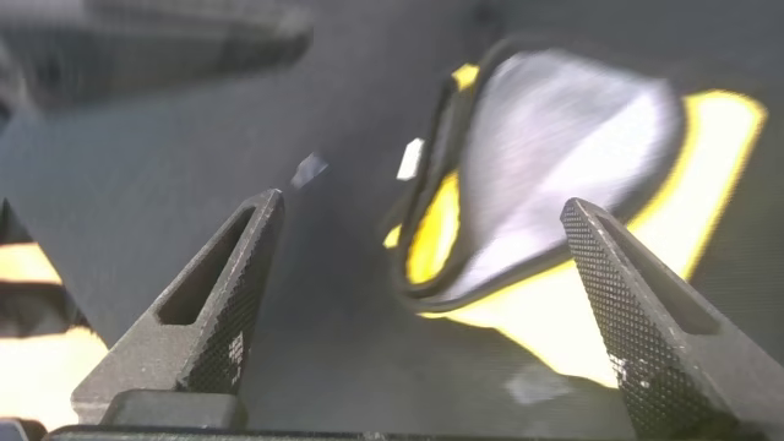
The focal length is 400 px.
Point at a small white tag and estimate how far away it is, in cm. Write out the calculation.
Location: (407, 172)
Opposite edges: (405, 180), (415, 138)
Size in pixels = √((415 - 405)² + (180 - 138)²) = 43 px
Actual size ≈ 2.9 cm
Distance from the camera = focal length × actual size / size in pixels = 400 × 2.9 / 43 = 27.0 cm
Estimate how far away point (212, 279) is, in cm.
9.0
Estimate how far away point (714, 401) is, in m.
0.07
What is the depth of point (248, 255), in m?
0.10
